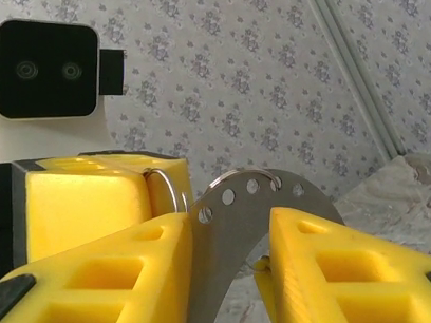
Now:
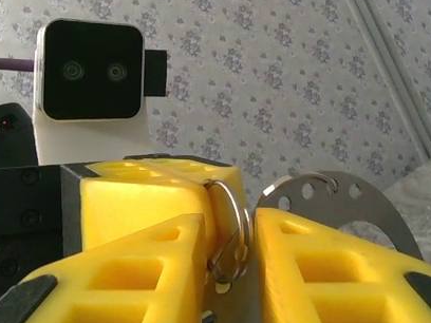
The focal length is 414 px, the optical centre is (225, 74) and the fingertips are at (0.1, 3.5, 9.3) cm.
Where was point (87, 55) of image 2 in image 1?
[41, 54]
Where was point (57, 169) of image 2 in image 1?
[9, 166]
